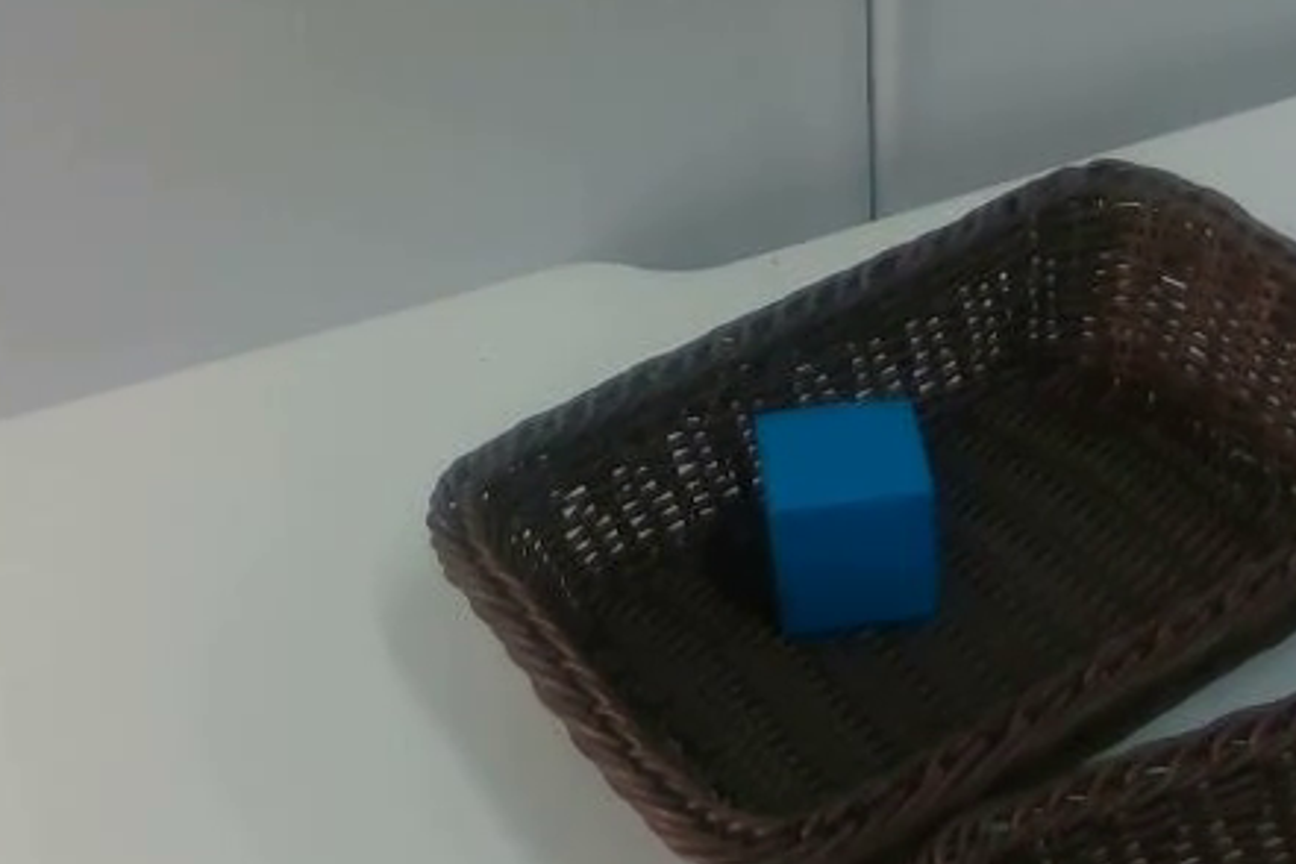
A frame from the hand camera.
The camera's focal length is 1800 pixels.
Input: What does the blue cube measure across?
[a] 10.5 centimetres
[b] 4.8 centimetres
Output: b
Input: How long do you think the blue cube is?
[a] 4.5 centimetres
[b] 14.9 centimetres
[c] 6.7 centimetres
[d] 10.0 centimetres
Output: c
